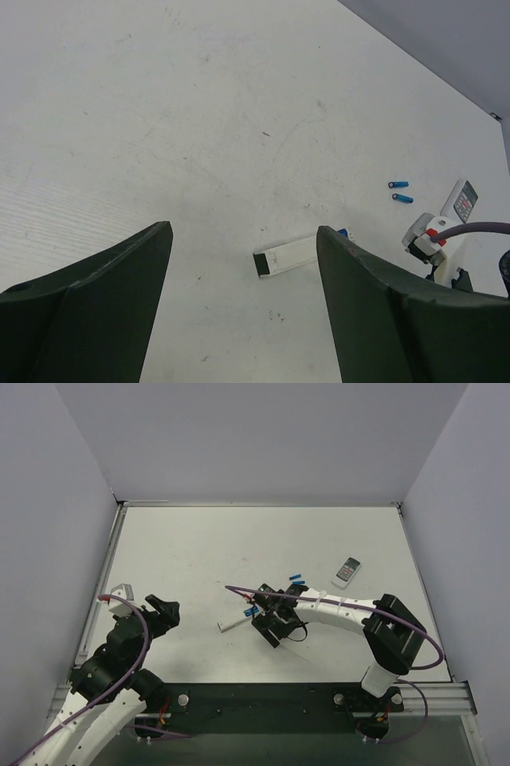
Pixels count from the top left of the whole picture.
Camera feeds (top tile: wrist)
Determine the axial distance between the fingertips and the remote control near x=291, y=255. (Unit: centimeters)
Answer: Approximately 10.0 centimeters
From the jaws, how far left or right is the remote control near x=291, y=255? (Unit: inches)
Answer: 1.9 inches right
